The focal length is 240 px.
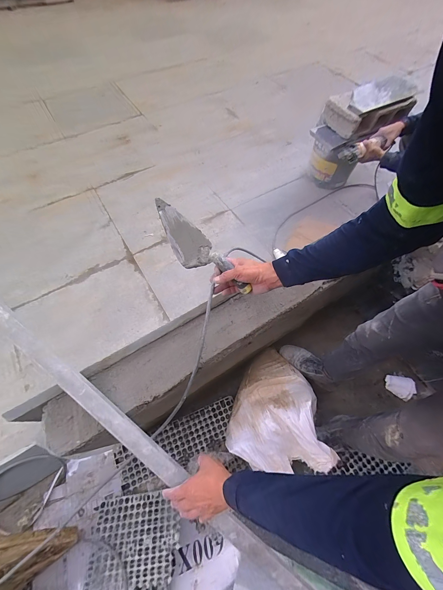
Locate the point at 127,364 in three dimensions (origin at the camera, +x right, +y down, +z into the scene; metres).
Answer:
(-0.240, 0.178, 0.622)

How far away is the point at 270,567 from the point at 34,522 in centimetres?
88.5

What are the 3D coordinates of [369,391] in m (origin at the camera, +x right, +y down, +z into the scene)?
(0.696, 0.453, 1.143)

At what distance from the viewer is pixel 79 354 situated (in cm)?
102.4

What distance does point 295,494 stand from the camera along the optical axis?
12.30 inches

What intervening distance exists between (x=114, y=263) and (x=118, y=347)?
0.472 m

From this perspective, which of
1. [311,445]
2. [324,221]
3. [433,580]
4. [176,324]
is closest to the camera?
[433,580]

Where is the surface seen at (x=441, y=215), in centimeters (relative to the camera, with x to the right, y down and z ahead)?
(29.5, -10.7, 32.6)

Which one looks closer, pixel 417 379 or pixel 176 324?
pixel 176 324

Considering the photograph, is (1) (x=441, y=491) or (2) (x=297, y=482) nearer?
(1) (x=441, y=491)

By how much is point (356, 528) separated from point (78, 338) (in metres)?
1.122

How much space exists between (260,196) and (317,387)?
1.142 metres

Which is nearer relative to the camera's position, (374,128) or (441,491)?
(441,491)

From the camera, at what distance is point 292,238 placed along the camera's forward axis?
1355mm

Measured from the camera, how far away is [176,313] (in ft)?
3.684

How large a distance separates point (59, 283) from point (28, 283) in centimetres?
15.3

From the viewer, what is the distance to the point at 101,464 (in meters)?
0.973

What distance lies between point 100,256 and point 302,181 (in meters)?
1.336

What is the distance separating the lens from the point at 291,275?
503mm

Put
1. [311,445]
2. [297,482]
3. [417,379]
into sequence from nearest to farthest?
[297,482], [311,445], [417,379]

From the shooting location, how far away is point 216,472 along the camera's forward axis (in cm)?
45.4

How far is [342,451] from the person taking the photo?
3.099 feet

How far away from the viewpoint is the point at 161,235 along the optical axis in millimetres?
1363
